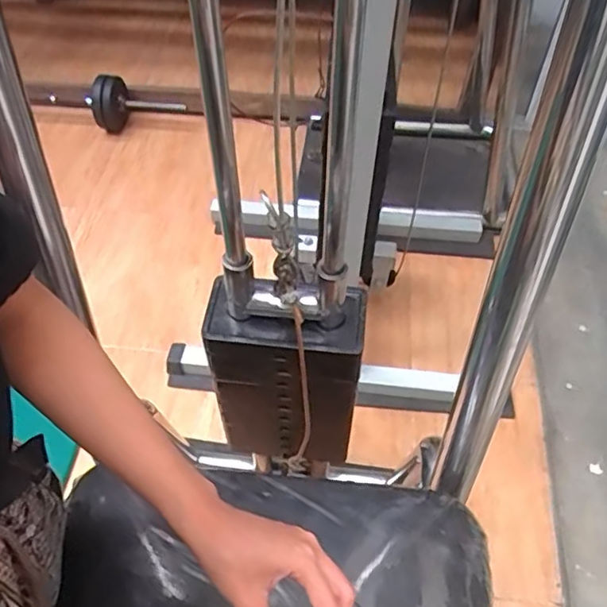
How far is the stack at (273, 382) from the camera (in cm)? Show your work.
Endpoints: (346, 298), (344, 461)
Real span: about 25.2 cm
Span in the image = sqrt((346 - 344)^2 + (461 - 298)^2) = 163 px
Focal length: about 580 px
Depth = focal length * real span / span in the image = 580 * 25.2 / 163 = 89.7 cm
